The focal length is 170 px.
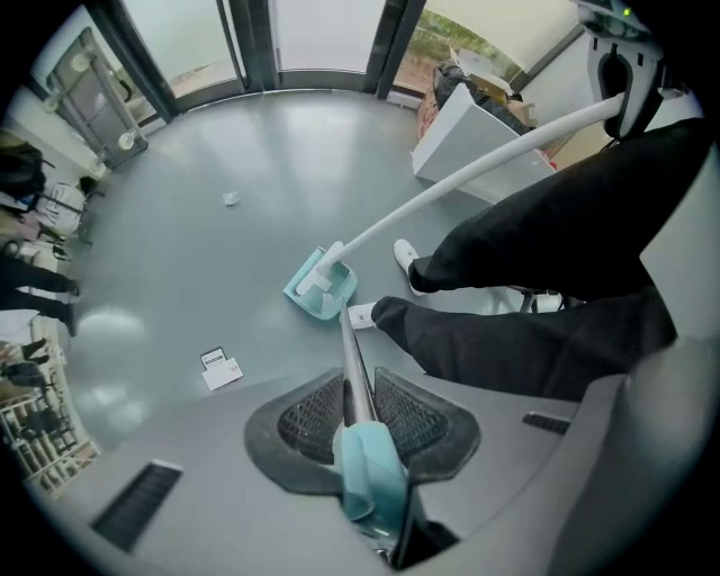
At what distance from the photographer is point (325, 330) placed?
720 millimetres

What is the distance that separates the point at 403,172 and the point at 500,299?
1038 millimetres

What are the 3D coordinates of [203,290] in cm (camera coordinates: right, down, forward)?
(-72.1, 2.0, 61.4)

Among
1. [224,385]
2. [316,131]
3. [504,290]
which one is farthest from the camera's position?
[504,290]

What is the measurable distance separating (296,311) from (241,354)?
0.326 metres

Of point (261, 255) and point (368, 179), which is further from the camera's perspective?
point (368, 179)

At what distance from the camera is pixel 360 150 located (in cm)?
83.7

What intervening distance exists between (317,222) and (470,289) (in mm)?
926

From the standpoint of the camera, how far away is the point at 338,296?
722 millimetres

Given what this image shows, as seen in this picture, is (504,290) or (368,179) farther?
(504,290)

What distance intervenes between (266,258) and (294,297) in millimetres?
224

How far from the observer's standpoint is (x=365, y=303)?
76.7 cm

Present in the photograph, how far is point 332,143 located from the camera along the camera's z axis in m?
0.804

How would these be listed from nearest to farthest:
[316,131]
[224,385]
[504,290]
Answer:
[224,385] → [316,131] → [504,290]

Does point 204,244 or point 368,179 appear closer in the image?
point 204,244

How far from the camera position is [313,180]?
76.3 centimetres

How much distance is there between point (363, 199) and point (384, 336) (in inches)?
27.03

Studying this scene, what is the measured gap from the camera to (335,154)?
0.801 m

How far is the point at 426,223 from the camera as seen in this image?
2.878 feet

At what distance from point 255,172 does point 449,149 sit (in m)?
0.998

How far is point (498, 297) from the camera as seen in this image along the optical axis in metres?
0.962

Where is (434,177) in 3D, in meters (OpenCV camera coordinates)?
(0.453, -0.667, 0.882)

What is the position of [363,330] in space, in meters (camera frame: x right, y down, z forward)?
(0.016, 0.199, 0.752)
